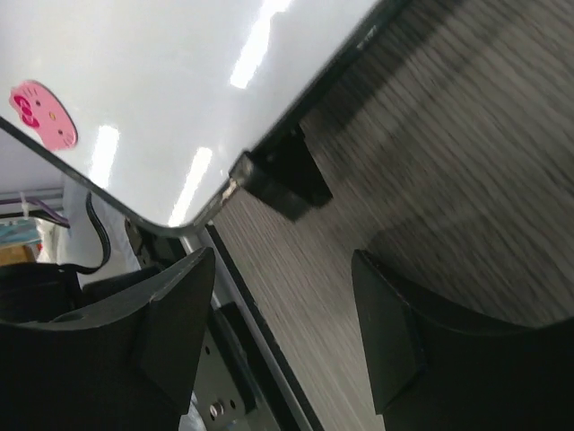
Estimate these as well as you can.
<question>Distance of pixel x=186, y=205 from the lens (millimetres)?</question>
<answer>Approximately 151 millimetres.</answer>
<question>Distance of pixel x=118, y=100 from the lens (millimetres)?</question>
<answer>Approximately 128 millimetres.</answer>
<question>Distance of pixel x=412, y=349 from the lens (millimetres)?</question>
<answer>Approximately 79 millimetres.</answer>
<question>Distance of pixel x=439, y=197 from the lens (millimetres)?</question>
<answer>Approximately 123 millimetres.</answer>
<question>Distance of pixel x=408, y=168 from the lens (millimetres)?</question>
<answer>Approximately 130 millimetres.</answer>
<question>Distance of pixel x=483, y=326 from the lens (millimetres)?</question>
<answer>Approximately 68 millimetres.</answer>
